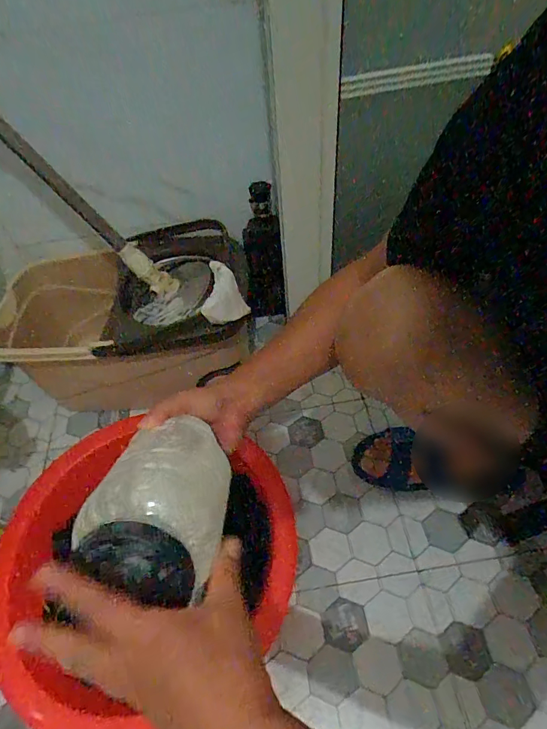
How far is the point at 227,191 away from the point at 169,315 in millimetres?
321

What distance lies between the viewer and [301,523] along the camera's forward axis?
0.652 m

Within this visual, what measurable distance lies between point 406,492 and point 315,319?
1.149 ft

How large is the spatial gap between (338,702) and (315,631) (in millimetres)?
80

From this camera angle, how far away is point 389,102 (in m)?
0.509

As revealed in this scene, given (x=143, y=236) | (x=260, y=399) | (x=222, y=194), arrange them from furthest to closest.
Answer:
(x=222, y=194), (x=143, y=236), (x=260, y=399)

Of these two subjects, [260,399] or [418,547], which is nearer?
[260,399]

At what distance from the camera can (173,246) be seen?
0.762 m

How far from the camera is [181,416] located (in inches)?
18.11

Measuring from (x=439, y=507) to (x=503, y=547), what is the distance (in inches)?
3.90

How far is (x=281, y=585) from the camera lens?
516 millimetres

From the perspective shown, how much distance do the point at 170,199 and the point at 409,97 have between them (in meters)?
0.422

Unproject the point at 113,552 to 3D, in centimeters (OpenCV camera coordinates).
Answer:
(-11.4, 13.4, 29.4)

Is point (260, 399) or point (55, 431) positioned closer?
point (260, 399)

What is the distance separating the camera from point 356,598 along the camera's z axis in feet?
1.946

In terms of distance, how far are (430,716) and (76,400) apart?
70.6cm

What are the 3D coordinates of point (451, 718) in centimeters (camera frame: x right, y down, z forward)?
(22.2, 44.0, 51.3)

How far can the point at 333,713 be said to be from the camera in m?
0.515

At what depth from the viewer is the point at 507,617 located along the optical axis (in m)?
0.564

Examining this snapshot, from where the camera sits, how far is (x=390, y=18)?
464 millimetres

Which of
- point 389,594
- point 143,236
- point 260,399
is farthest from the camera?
point 143,236

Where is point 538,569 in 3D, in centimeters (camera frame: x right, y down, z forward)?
(37.5, 29.0, 58.3)

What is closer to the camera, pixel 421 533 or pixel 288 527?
pixel 288 527
